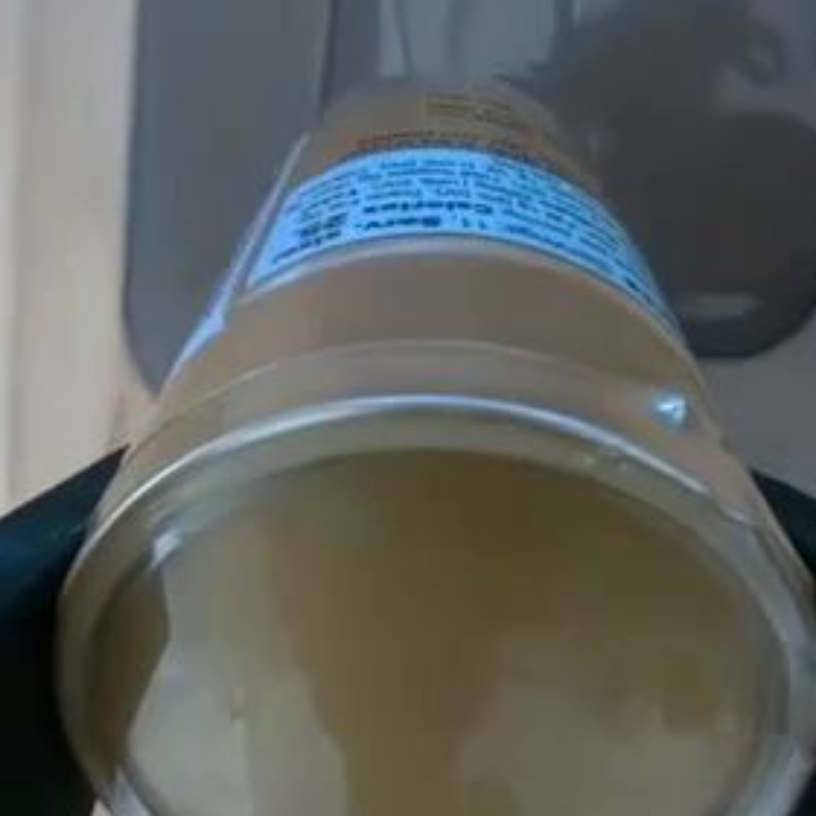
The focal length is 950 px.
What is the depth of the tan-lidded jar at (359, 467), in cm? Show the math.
Actual size ≈ 4.8 cm
Edges: (123, 467), (744, 467)
Size in the image = 744 - 123 = 621 px
Distance = focal length * actual size / size in the image = 950 * 4.8 / 621 = 7.3 cm
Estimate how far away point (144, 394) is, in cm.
26.7
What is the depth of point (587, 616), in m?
0.07
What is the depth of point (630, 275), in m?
0.09
